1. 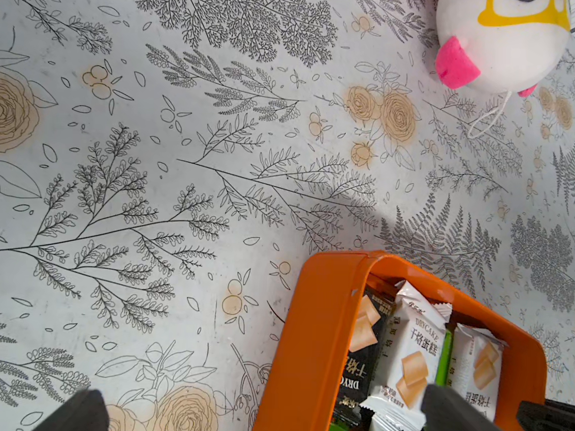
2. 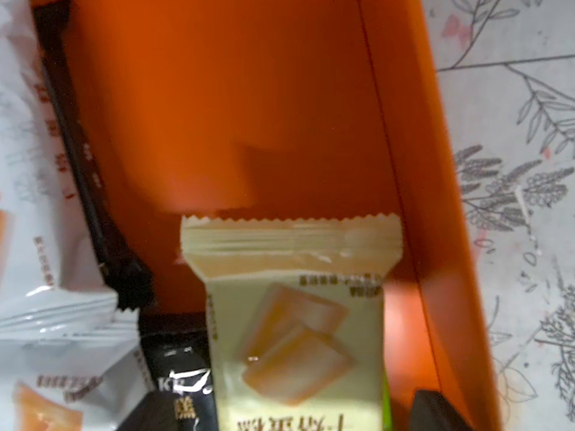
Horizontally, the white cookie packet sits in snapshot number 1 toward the right.
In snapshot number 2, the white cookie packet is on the left.
